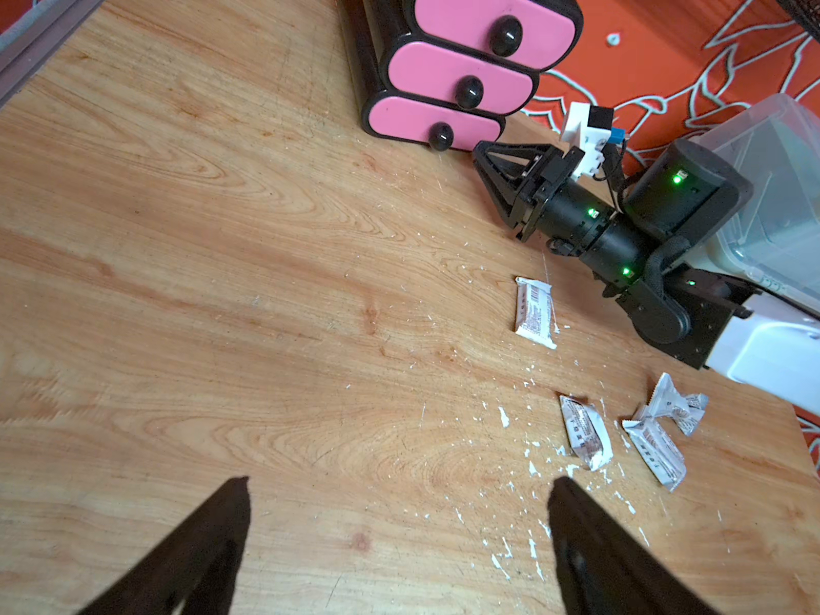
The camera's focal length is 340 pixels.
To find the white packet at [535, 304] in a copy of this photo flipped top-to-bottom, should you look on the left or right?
Right
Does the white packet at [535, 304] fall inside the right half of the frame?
Yes
